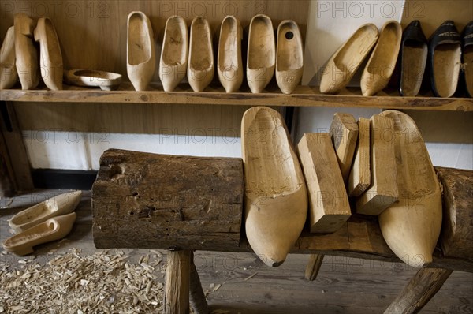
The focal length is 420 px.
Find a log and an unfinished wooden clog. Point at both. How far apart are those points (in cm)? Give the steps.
Log: at (167, 201), depth ≈ 80.3 cm
Unfinished wooden clog: at (271, 185), depth ≈ 88.8 cm
Offset across the image ≈ 20.6 cm
Depth offset = 88.8 − 80.3 = 8.5 cm
Distance = √(offset across the image² + depth offset²) = √(20.6² + 8.5²) = 22.3 cm
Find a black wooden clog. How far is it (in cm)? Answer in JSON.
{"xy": [445, 59], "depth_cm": 145.3}
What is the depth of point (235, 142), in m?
1.78
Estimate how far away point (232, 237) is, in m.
0.82
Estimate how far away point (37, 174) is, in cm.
188.4
